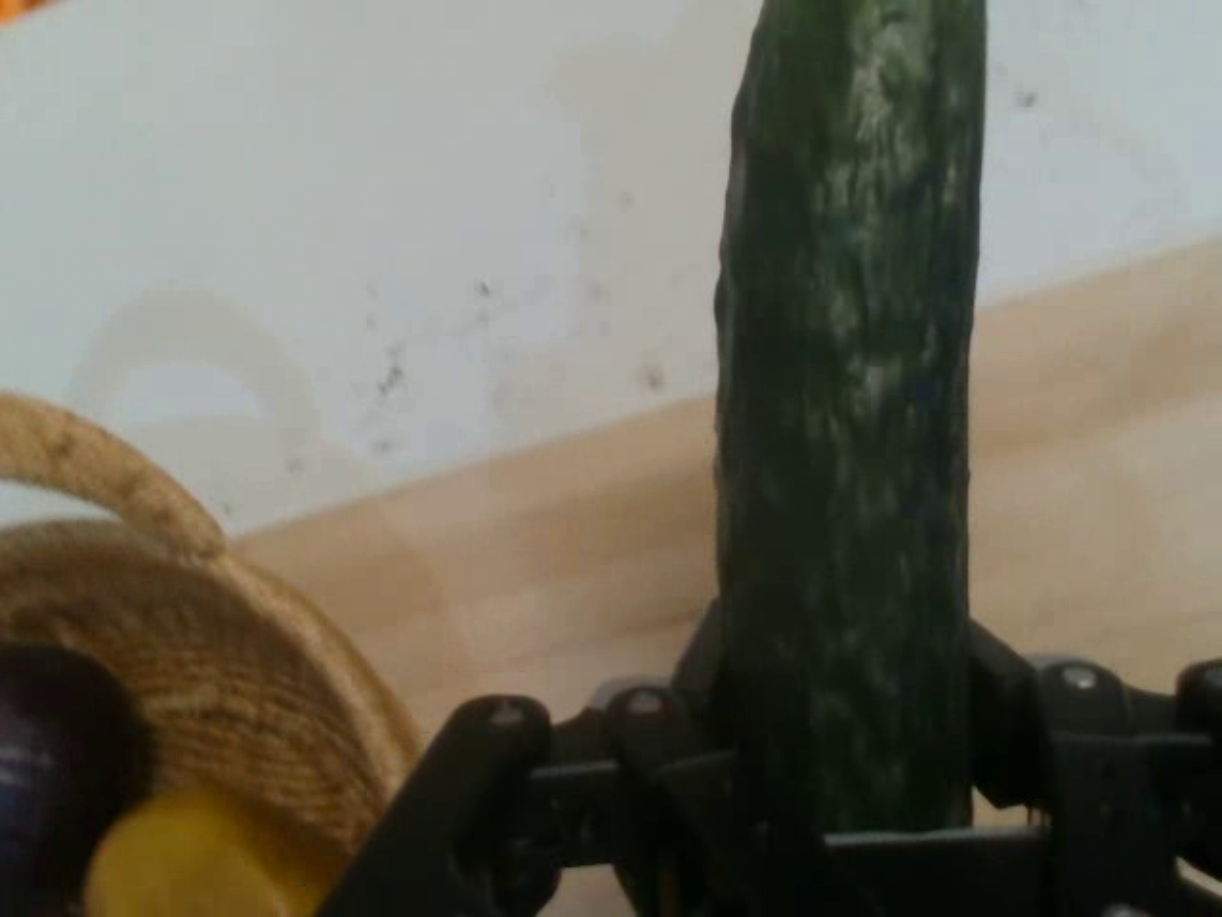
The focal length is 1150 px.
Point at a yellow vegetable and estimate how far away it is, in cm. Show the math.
Pixel: (197, 851)
Edges: (96, 853), (344, 853)
Apparent span = 344 − 96 = 248 px
Physical span ≈ 6.4 cm
Depth = focal length × physical span ÷ apparent span = 1150 × 6.4 ÷ 248 = 29.7 cm
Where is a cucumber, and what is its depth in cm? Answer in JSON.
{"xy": [829, 514], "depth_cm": 13.4}
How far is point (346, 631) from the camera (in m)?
0.37
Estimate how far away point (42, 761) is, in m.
0.33
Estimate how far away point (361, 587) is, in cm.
37.6
